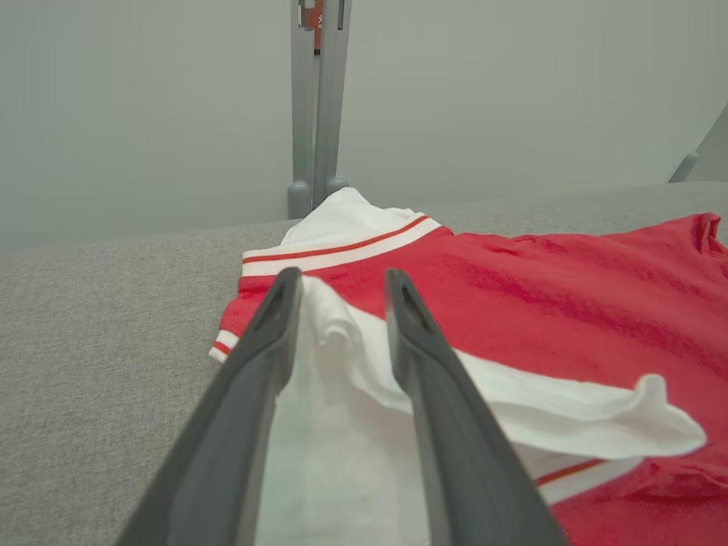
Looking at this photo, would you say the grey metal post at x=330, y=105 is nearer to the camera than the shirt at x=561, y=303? No.
